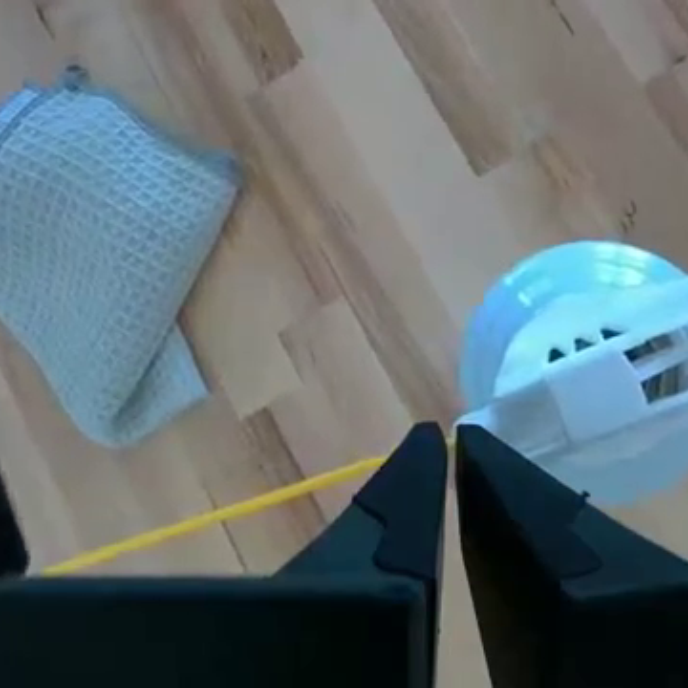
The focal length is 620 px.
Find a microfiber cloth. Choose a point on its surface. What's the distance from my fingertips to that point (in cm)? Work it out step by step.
Where the fingertips would meet: pixel (454, 457), depth ≈ 11.0 cm
Microfiber cloth: pixel (96, 201), depth ≈ 31.0 cm
Ahead = object depth − fingertip depth = 31.0 − 11.0 = 20.0 cm
Right of the fingertips ≈ -16.1 cm
Down from the fingertips ≈ -9.3 cm
Straight-line distance = √(ahead² + right² + down²) = √(20.0² + (-16.1)² + (-9.3)²) = 27.3 cm
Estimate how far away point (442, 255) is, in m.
0.318
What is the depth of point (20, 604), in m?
0.035
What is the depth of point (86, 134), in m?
0.310
